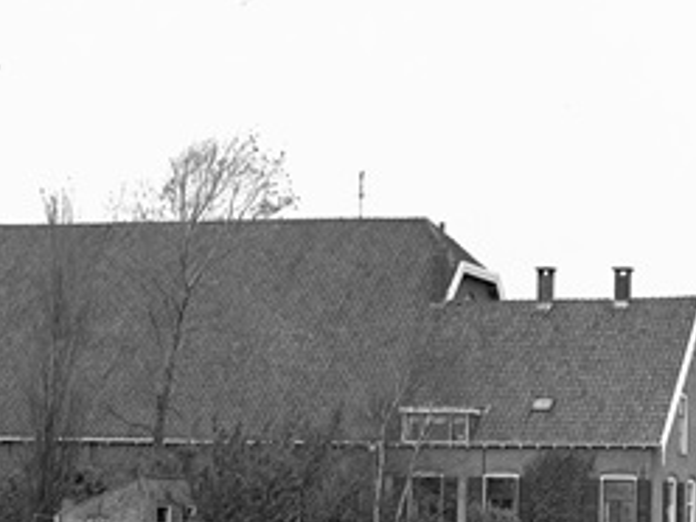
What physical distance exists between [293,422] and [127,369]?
389 inches

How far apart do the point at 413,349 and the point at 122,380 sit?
9046 mm

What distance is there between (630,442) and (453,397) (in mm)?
5286

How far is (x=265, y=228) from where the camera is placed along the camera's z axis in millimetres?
61492

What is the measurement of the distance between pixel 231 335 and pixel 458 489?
32.5 ft

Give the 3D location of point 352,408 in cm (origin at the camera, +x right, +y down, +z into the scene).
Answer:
(11, 404, 5324)

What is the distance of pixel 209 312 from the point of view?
59.0 m

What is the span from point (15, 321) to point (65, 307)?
9.17 meters

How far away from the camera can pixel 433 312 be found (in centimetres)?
5620

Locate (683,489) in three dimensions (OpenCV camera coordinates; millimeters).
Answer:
(9348, 6372, 53454)

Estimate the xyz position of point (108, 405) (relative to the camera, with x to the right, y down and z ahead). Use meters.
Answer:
(-6.82, 4.14, 55.91)

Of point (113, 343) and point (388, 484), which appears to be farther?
point (113, 343)

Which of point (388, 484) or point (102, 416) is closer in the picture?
point (388, 484)

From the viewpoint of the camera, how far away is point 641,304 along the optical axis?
5429cm

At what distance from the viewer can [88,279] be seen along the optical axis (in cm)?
5949

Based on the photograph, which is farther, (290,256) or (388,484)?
(290,256)

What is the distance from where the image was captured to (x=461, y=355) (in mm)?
54087

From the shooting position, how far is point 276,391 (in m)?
55.4

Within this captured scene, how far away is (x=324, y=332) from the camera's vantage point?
57047 millimetres

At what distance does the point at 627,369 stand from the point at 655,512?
420 cm

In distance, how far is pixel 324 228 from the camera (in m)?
61.0
